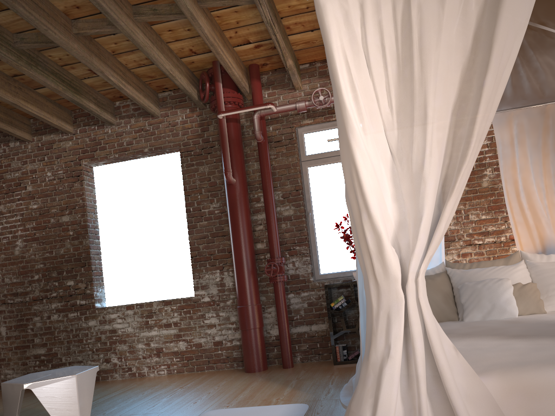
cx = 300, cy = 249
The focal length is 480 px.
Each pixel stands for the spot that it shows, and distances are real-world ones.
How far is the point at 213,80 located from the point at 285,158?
118 centimetres

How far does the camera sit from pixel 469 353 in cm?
226

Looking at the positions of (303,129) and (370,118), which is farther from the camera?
(303,129)

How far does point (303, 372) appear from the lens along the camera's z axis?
15.7 ft

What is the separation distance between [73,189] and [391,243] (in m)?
5.25

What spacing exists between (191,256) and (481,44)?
442 centimetres

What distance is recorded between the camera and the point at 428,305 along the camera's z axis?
70.2 inches

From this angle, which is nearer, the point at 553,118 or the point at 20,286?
the point at 553,118

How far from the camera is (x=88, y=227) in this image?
5908mm

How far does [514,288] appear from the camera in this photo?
11.2 ft

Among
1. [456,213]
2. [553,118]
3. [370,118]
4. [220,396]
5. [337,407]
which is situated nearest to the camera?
[370,118]

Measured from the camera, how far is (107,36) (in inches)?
178

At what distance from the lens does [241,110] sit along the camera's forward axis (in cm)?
501

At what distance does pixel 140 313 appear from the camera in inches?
226

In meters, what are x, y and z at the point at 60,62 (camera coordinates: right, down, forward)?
(-2.46, -1.91, 4.86)

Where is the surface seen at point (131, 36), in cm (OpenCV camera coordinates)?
(-147, -183, 410)

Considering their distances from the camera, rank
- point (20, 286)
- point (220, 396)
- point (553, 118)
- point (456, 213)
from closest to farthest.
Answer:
point (553, 118) → point (220, 396) → point (456, 213) → point (20, 286)

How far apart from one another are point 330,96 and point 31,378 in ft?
12.0

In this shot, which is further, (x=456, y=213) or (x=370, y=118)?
(x=456, y=213)

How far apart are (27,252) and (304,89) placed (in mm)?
3985

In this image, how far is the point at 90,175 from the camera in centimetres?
609

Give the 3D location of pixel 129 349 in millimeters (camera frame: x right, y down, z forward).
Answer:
(-2059, 1204, 5735)

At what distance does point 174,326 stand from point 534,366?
450 cm
